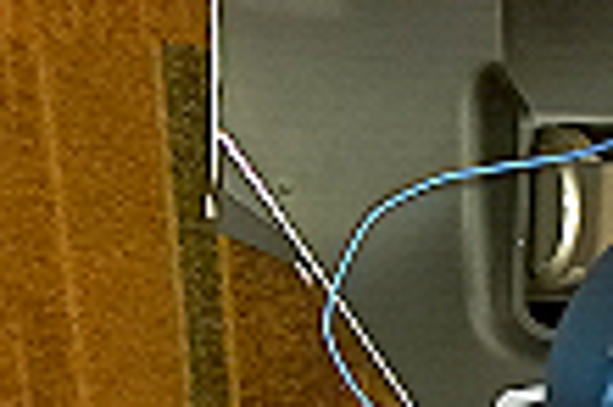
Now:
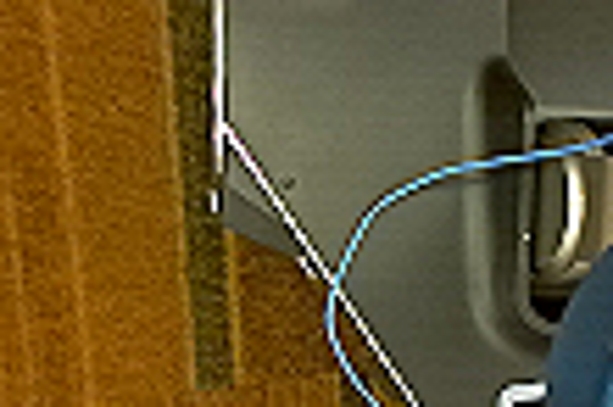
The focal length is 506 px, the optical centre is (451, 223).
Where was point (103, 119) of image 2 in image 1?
[109, 265]
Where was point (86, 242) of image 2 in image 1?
[93, 381]
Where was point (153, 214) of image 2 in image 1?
[158, 350]
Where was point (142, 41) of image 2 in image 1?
[146, 189]
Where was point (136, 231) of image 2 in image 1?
[142, 367]
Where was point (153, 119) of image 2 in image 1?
[157, 261]
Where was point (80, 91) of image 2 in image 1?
[87, 240]
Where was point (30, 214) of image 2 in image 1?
[39, 359]
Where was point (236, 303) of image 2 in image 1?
out of view
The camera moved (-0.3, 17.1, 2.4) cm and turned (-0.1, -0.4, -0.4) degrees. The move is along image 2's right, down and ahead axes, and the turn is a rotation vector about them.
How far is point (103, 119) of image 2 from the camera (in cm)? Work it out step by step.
In image 1: (109, 265)
Lens distortion: small
Corrected for the turn = (109, 265) rotated by (0.1, 0.4, 0.4) degrees = (114, 262)
Shift in y = 262 - 119 = 143 px
Pixels from centre = 262 - 223 = 39 px
Depth = (focal length * move down - pixels from centre * move ahead) / shift = (506 * 17.1 - 39 * 2.4) / 143 = (8652.6 - 93.6) / 143 = 8559 / 143 = 59.9 cm
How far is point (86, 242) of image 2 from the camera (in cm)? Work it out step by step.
In image 1: (93, 381)
Lens distortion: small
Corrected for the turn = (93, 381) rotated by (0.1, 0.4, 0.4) degrees = (97, 377)
Shift in y = 377 - 242 = 135 px
Pixels from centre = 377 - 223 = 154 px
Depth = (focal length * move down - pixels from centre * move ahead) / shift = (506 * 17.1 - 154 * 2.4) / 135 = (8652.6 - 369.6) / 135 = 8283 / 135 = 61.4 cm
